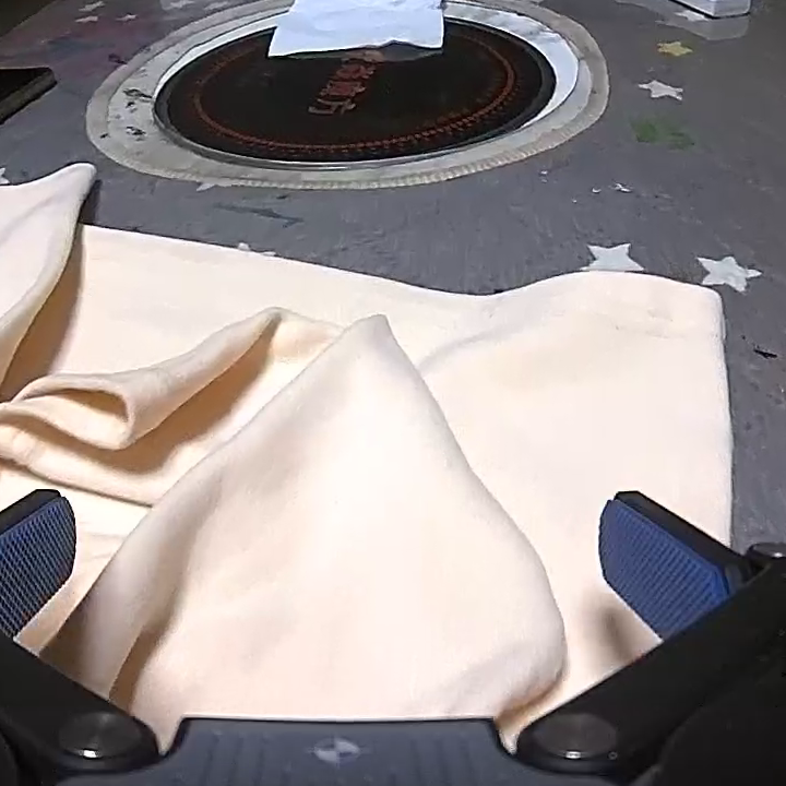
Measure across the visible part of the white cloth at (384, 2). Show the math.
Physical span ~ 11.2 cm
Opposite edges: (290, 7), (442, 0)
Apparent span = sqrt((442 - 290)**2 + (7 - 0)**2) = 152 px
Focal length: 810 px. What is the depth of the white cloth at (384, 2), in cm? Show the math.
Distance from the camera = focal length * physical span / apparent span = 810 * 11.2 / 152 = 59.7 cm
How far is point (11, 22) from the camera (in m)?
3.15
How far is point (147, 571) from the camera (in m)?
0.16
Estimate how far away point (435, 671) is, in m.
0.15
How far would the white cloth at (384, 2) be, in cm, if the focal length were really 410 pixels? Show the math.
Distance from the camera = focal length * physical span / apparent span = 410 * 11.2 / 152 = 30.2 cm
